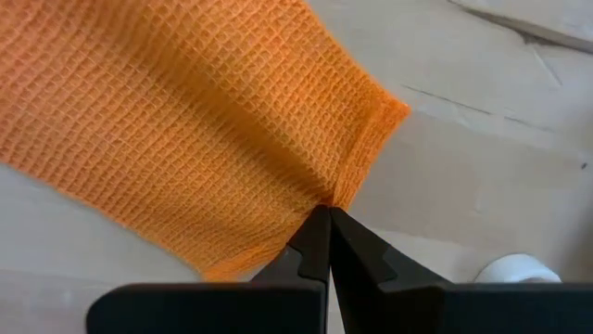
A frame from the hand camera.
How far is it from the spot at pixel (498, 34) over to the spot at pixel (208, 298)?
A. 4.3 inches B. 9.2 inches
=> A
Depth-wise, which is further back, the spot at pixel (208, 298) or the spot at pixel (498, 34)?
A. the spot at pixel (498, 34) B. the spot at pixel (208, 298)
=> A
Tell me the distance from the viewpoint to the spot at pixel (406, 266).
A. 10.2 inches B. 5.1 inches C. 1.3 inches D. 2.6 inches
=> D
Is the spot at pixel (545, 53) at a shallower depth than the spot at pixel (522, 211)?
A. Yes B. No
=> A
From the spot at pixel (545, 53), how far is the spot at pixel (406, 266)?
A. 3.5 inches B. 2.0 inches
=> A
